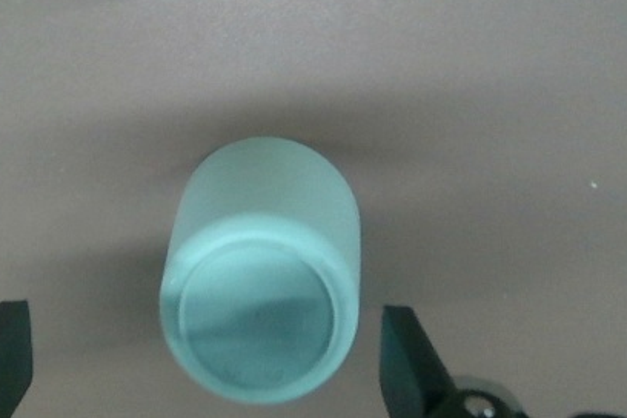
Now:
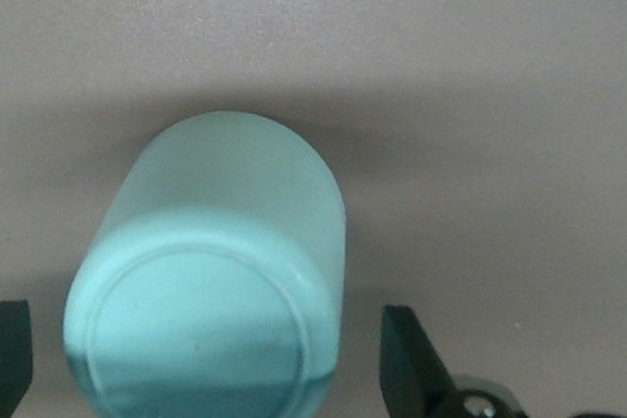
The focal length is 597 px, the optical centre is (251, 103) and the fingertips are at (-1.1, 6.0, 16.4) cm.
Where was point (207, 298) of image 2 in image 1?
[264, 277]
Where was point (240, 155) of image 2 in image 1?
[277, 174]
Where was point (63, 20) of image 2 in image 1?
[122, 72]
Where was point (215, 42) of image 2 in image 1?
[247, 82]
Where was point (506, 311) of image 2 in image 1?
[497, 282]
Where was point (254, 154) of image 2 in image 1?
[288, 172]
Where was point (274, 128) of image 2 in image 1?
[301, 150]
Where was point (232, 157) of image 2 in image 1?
[272, 175]
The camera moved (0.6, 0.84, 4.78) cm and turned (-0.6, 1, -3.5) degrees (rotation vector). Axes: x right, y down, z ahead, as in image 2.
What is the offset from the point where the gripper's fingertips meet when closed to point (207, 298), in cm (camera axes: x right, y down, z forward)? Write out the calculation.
Same point in image 1: (264, 277)
Lens distortion: small
With the camera's turn undone = (264, 277) rotated by (0.6, -1, 3.5) degrees = (243, 270)
Disparity in x = 243 - 207 = 36 px
Pixels from centre = 243 - 251 = -8 px
Depth = (focal length * move right - pixels from centre * move ahead) / disparity = (597 * 0.6 - (-8) * 4.78) / 36 = (358.2 - (-38.24)) / 36 = 396.44 / 36 = 11.0 cm
Right of the camera = (x - centre x) * depth / focal length = (207 - 251) * 11.0 / 597 = -0.8 cm
Down from the camera = (y - centre y) * depth / focal length = (298 - 103) * 11.0 / 597 = 3.6 cm
Offset = (right, down, depth) - fingertips = (-0.8, 3.6, 11.0) - (-1.1, 6.0, 16.4) = (0.3, -2.4, -5.4) cm
Between the fingers? no
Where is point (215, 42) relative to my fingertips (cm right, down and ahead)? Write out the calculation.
Same point in image 1: (247, 82)
Lens distortion: small
With the camera's turn undone = (247, 82) rotated by (0.6, -1, 3.5) degrees = (238, 75)
Disparity in y = 75 - 42 = 33 px
Pixels from centre = 75 - 103 = -28 px
Depth = (focal length * move down - pixels from centre * move ahead) / disparity = (597 * 0.84 - (-28) * 4.78) / 33 = (501.48 - (-133.84)) / 33 = 635.32 / 33 = 19.3 cm
Right of the camera = (x - centre x) * depth / focal length = (215 - 251) * 19.3 / 597 = -1.2 cm
Down from the camera = (y - centre y) * depth / focal length = (42 - 103) * 19.3 / 597 = -2.0 cm
Offset = (right, down, depth) - fingertips = (-1.2, -2.0, 19.3) - (-1.1, 6.0, 16.4) = (-0.1, -8.0, 2.9) cm
Between the fingers? no
